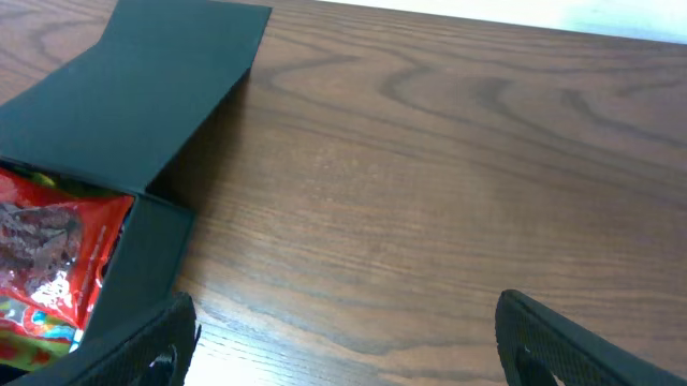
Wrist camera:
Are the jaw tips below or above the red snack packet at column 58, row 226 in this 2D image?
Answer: below
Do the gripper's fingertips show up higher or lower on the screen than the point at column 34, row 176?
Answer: lower
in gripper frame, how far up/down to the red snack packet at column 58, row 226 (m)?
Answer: 0.069 m down
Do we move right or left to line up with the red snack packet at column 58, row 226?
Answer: left
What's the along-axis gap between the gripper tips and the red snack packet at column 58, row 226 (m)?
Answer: 0.165 m
